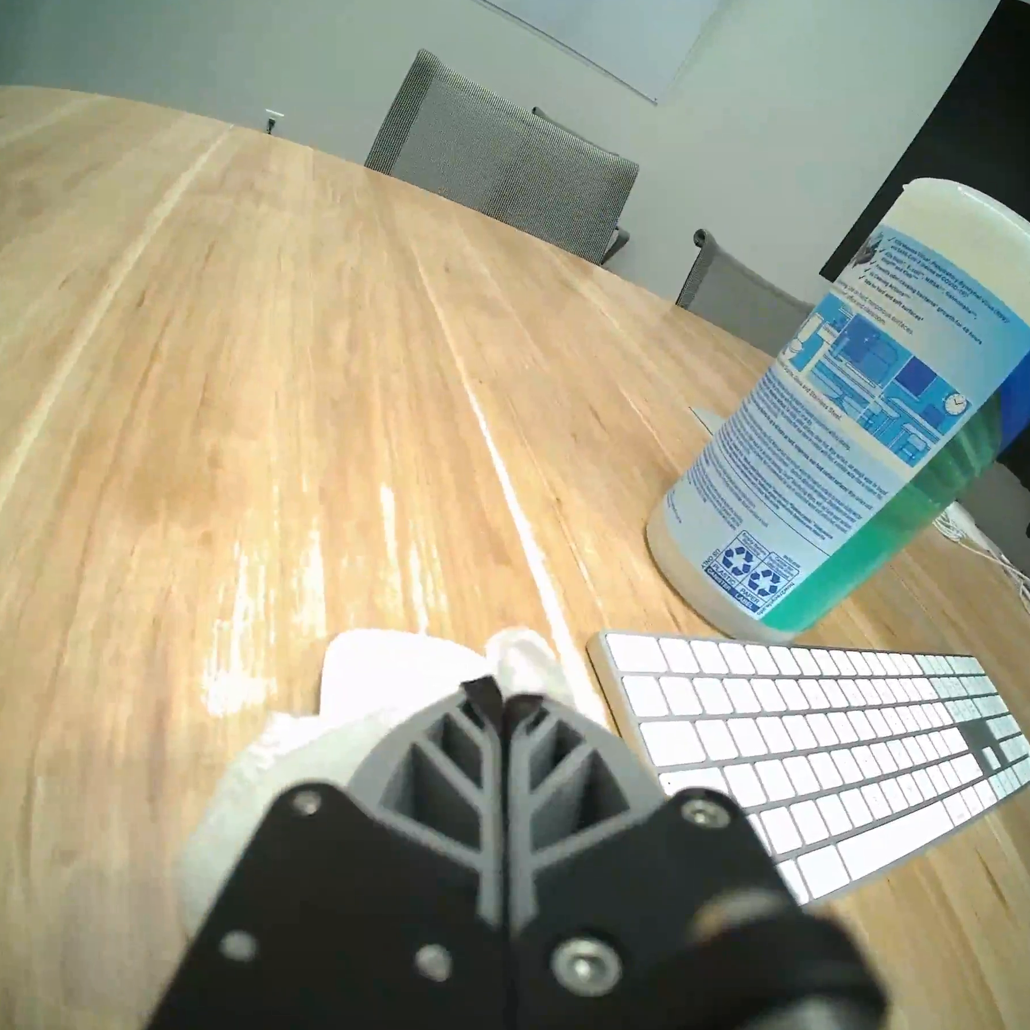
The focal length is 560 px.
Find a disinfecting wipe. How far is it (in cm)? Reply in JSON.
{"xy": [956, 323], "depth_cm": 17.9}
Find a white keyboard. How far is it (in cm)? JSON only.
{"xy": [855, 758], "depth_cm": 24.2}
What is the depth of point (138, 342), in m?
0.228
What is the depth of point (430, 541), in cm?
22.5
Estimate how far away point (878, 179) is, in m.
1.356
